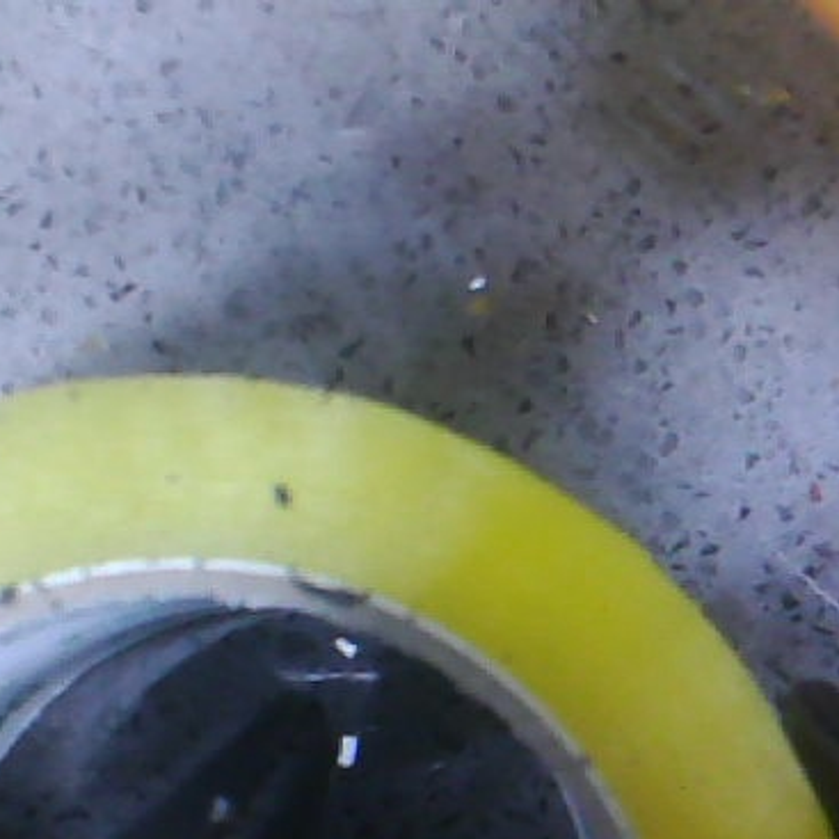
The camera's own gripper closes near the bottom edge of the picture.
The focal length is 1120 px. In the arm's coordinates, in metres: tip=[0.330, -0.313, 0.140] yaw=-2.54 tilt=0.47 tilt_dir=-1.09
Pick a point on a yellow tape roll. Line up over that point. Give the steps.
Yellow tape roll: pixel (49, 481)
Where the gripper would land: (546, 823)
Error right in the image ≈ -0.039 m
Error up in the image ≈ 0.029 m
Image right, in the arm's axes = (cos(yaw), sin(yaw)) = (cos(-2.54), sin(-2.54)) = (-0.824, -0.566)
Image up, in the arm's axes = (-sin(yaw), cos(yaw)) = (0.566, -0.824)
Move = error right × image right + error up × image up = -0.039 × (-0.824, -0.566) + 0.029 × (0.566, -0.824) = (0.049, -0.002) m
Goal = tip + move = (0.330, -0.313) + (0.049, -0.002) = (0.379, -0.315) m
Distance to move = √(0.049² + (-0.002)²) = 0.049 m
Lined up already (within 0.02 m)? 0.049 ≥ 0.02, so no
